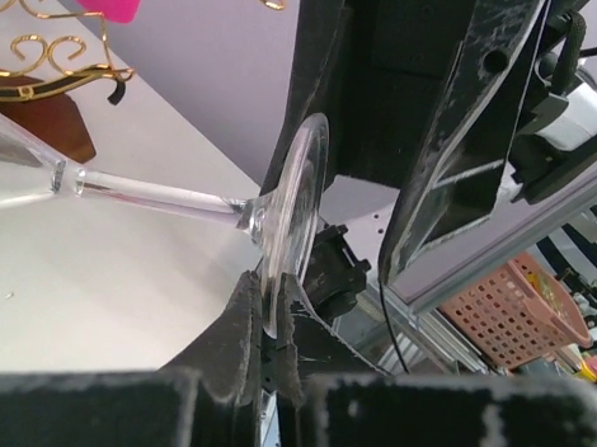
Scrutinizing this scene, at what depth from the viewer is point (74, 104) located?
598 millimetres

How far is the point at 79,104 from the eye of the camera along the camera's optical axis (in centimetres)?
62.3

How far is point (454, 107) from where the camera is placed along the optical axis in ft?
0.538

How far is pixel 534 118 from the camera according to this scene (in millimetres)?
304

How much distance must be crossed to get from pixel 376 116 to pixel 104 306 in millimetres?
353

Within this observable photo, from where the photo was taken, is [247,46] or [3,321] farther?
[247,46]

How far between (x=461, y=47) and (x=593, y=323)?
4.794 feet

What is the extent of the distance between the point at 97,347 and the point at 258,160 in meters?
0.487

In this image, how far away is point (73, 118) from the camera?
0.576m

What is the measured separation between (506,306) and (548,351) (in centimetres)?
13.3

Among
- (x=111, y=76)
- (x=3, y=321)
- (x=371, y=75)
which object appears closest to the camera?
(x=371, y=75)

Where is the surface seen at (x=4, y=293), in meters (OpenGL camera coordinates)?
(-0.245, -0.059, -0.399)

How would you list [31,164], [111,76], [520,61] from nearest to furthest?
[31,164] < [520,61] < [111,76]

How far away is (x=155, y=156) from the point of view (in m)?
0.668

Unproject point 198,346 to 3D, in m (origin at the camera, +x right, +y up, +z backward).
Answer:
(-0.018, -0.022, -0.090)

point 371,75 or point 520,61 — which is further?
point 371,75

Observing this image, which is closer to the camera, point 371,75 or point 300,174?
point 300,174

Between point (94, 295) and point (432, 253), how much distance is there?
1.988 feet

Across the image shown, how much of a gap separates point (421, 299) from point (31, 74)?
2.363ft

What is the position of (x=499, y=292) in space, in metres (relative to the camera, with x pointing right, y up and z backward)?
(0.373, -0.128, -0.929)

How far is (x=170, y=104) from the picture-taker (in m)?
0.835

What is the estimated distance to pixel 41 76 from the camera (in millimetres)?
601

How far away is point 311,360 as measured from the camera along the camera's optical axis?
0.083 metres
